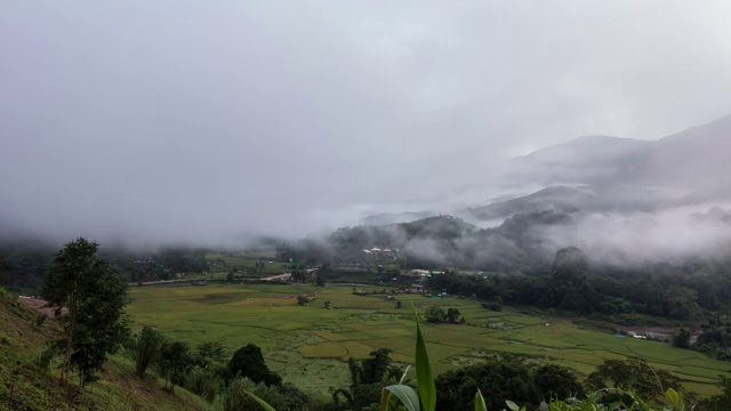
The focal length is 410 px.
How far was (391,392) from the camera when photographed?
114 cm

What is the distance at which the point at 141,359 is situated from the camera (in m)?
15.3

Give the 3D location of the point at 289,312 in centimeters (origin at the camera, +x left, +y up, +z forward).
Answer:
(1062, -1493, 5781)

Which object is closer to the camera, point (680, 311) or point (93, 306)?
point (93, 306)

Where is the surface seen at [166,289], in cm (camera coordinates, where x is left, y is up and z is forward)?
(3571, -1504, 7406)

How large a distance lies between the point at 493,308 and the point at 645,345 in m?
23.5

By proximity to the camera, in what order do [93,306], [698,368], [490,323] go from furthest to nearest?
[490,323] > [698,368] > [93,306]

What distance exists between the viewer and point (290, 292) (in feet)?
257

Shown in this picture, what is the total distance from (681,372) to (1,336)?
48555 mm

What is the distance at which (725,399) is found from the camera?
17141mm

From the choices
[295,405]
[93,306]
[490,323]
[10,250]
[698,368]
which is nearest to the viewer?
[93,306]

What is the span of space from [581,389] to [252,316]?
4169 centimetres

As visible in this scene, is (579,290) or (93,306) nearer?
(93,306)

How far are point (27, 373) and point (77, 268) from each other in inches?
91.6

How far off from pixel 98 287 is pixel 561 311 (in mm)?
76817

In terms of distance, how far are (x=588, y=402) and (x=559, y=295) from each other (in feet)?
272

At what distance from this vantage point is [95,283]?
9.43 metres

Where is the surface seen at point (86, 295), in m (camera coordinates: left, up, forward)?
(6.36, -2.04, 9.42)

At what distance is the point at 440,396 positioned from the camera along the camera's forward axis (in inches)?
853

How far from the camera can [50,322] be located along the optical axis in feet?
51.5

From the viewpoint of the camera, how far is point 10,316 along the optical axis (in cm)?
1283

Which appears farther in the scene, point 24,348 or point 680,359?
point 680,359

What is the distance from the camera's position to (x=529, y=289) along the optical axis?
78250 millimetres
